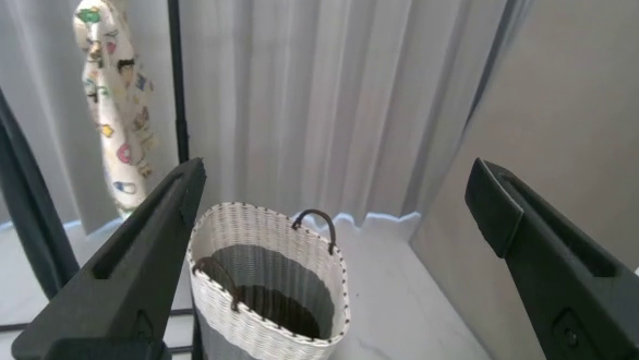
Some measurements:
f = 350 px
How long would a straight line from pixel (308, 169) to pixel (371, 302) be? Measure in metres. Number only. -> 0.61
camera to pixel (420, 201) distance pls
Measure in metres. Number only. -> 1.85
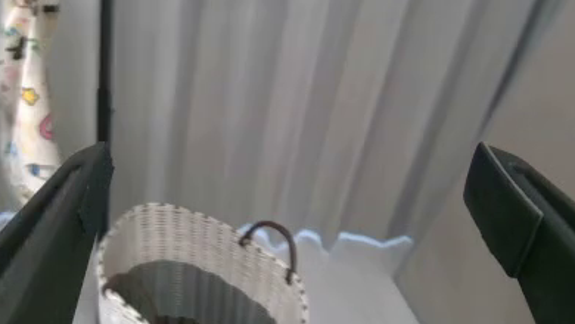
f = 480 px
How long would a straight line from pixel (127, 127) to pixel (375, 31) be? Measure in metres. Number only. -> 0.78
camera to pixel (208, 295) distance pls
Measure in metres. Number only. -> 1.10
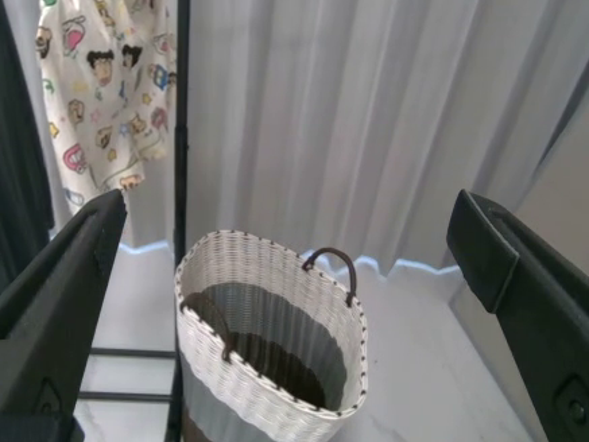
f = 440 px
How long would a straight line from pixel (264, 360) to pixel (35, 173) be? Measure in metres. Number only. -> 0.72
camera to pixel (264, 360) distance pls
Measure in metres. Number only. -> 1.13
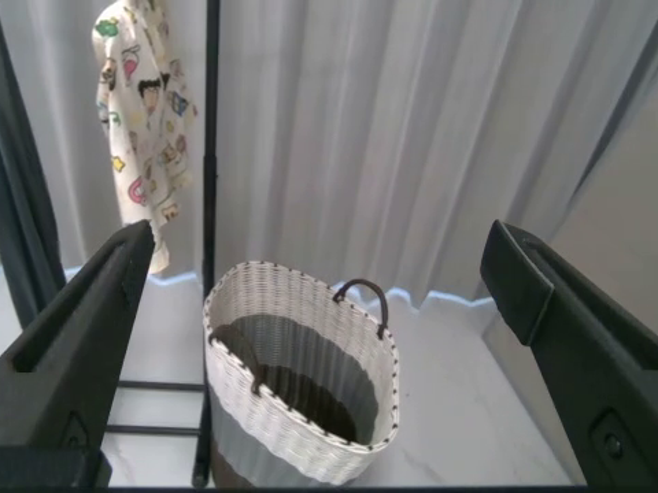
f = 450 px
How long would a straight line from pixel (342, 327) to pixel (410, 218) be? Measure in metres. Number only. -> 0.65
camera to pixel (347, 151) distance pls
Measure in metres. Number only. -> 1.40
